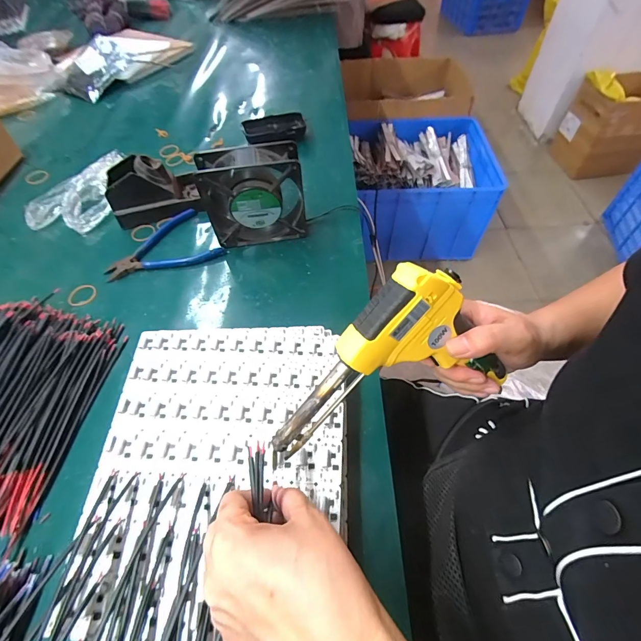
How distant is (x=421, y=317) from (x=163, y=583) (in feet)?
0.846

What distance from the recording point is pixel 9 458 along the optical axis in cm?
31.7

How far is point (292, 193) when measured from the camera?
51.1cm

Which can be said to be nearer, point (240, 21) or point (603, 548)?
point (603, 548)

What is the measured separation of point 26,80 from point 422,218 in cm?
121.7

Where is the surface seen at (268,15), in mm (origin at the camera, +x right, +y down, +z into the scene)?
(-149, -877, 1006)

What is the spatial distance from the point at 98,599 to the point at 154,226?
1.457 ft

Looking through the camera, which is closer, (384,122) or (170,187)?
(170,187)

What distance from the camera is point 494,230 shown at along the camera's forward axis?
1.676m

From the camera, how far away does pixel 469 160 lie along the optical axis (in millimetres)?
1520

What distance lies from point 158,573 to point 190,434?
0.322 ft

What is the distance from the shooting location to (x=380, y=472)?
31.1 cm

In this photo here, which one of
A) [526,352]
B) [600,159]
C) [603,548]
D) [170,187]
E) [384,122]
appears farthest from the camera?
[600,159]

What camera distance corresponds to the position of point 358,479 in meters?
0.316

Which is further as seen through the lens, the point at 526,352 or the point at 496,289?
the point at 496,289

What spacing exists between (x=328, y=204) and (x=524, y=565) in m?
0.454

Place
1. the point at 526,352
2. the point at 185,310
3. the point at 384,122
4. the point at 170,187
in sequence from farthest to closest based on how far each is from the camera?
the point at 384,122
the point at 170,187
the point at 185,310
the point at 526,352

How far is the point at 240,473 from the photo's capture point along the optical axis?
0.931 feet

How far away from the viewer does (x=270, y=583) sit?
175mm

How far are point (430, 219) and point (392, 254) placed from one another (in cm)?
21.4

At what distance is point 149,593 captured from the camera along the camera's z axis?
242mm

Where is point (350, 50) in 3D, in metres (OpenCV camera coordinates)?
(0.162, -1.438, 1.868)

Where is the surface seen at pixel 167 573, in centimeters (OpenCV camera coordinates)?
(-10.9, 17.9, 24.8)
